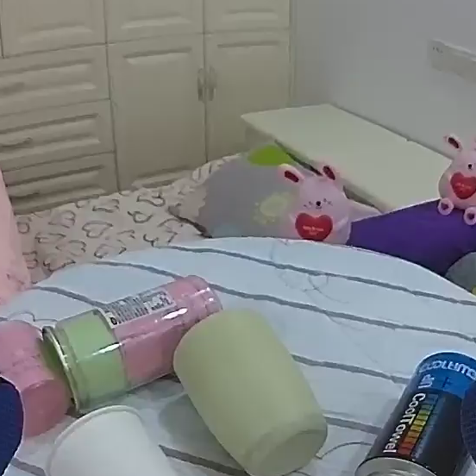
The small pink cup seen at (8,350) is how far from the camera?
The camera is 0.346 m from the small pink cup seen at (8,350).
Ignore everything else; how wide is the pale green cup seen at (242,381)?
I'd put it at 0.071 m.
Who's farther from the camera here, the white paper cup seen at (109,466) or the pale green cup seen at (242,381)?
The pale green cup is further away.
